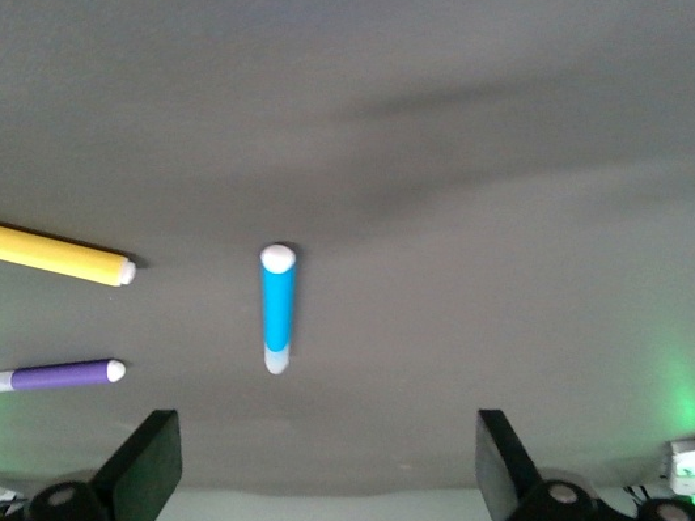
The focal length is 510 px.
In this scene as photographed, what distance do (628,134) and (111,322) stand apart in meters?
0.290

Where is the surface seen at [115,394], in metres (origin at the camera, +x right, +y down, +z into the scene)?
(-0.187, 0.108, 0.411)

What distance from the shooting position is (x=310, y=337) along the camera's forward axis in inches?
12.47

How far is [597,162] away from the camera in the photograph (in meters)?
0.190

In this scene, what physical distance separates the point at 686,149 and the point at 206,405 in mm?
376

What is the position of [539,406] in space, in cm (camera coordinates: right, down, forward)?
(15.3, 11.6, 40.2)

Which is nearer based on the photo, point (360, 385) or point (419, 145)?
point (419, 145)

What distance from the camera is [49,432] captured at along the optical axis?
502 millimetres

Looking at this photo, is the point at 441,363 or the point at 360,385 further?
the point at 360,385

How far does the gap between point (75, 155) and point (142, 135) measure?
0.104 feet

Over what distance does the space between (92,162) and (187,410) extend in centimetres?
29.2

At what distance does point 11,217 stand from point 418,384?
0.273m

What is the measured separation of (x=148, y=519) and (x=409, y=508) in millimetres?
627

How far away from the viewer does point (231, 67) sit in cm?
16.2

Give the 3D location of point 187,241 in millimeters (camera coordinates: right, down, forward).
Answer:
(-75, -9, 240)

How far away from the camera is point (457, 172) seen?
19.7cm

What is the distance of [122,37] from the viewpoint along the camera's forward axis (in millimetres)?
154

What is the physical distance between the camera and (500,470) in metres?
0.121

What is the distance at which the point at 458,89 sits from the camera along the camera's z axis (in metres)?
0.166

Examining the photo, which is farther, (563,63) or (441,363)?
(441,363)

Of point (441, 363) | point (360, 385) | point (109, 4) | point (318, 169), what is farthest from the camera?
point (360, 385)

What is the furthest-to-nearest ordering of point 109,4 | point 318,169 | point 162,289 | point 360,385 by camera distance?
point 360,385 → point 162,289 → point 318,169 → point 109,4

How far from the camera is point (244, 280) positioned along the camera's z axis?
266 millimetres
